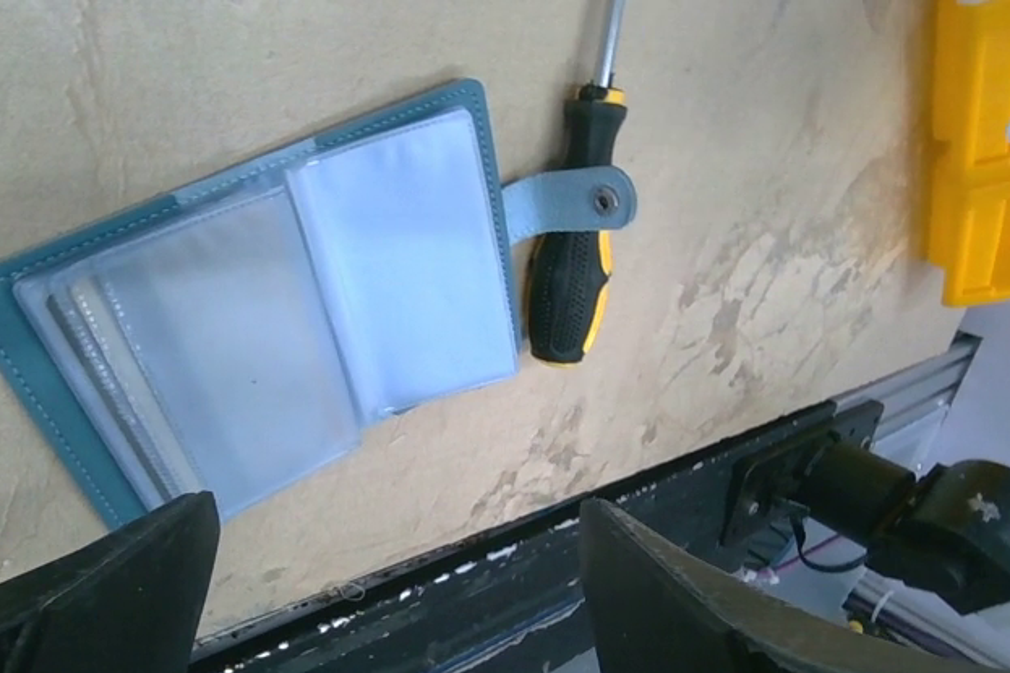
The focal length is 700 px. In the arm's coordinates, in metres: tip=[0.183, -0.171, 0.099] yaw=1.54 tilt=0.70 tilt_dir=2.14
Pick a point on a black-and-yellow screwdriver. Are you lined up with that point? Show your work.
Black-and-yellow screwdriver: pixel (571, 255)
Spot straight below the gripper: (249, 377)
Error right in the picture ~ 0.121 m
Error up in the picture ~ 0.021 m
Picture right, in the arm's axes = (cos(yaw), sin(yaw)) = (cos(1.54), sin(1.54)) = (0.031, 1.000)
Picture up, in the arm's axes = (-sin(yaw), cos(yaw)) = (-1.000, 0.031)
Move = error right * picture right + error up * picture up = 0.121 * (0.031, 1.000) + 0.021 * (-1.000, 0.031) = (-0.017, 0.122) m
Goal = tip + move = (0.183, -0.171) + (-0.017, 0.122) = (0.166, -0.049) m
Distance to move = sqrt((-0.017)**2 + 0.122**2) = 0.123 m
Lined up (within 0.02 m)? 0.123 >= 0.02, so no
